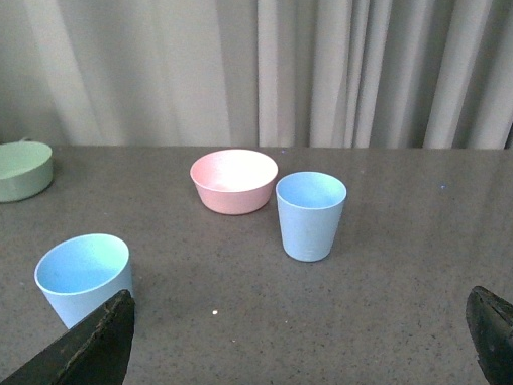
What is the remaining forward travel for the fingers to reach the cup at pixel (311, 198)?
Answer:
35.2 centimetres
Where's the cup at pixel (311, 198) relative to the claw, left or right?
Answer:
right
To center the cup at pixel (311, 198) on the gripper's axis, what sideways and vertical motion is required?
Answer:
right: 4.6 centimetres; down: 16.3 centimetres
